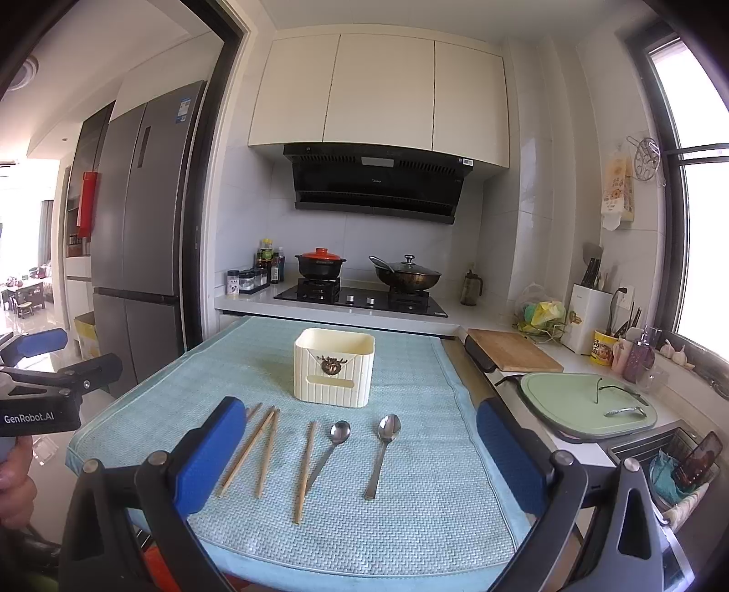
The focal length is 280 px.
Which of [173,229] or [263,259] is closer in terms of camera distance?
[173,229]

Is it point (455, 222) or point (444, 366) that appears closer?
point (444, 366)

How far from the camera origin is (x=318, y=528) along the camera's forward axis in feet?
0.902

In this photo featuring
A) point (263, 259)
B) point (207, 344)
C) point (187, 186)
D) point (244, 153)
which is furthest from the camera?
point (263, 259)

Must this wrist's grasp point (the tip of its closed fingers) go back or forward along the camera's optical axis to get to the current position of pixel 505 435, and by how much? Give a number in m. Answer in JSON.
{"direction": "back", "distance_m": 0.045}

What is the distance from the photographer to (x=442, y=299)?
5.023ft

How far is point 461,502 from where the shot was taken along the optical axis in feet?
1.066

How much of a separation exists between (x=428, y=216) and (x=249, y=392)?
1250 mm

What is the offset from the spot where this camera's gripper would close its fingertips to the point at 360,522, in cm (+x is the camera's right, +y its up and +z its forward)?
(-0.1, -23.3, 16.2)

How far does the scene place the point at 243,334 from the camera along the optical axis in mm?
894

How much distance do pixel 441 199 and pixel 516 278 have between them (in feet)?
1.889

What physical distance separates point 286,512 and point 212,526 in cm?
10.3

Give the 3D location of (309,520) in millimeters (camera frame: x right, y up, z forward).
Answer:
(-65, -264, 286)

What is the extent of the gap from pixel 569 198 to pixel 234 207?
4.803ft

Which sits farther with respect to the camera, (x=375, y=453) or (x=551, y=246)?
(x=551, y=246)

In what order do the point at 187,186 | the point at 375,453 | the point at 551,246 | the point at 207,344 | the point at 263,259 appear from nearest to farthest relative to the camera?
the point at 375,453, the point at 207,344, the point at 187,186, the point at 551,246, the point at 263,259

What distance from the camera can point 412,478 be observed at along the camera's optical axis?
1.249ft

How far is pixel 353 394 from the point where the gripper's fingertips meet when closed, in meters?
0.444

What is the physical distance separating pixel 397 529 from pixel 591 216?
4.047ft

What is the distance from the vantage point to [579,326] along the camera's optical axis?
0.798m

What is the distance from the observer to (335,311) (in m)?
1.079

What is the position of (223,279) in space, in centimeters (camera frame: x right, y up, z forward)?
(-61.5, 16.0, 115.0)

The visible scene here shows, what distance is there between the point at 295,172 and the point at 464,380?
1248 mm

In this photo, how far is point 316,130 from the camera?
1068 mm

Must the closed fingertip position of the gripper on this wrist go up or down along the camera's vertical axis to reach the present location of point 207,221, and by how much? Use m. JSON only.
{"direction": "up", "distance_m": 0.409}

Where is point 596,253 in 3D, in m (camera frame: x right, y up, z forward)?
(0.973, 0.254, 0.830)

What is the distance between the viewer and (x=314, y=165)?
1.260m
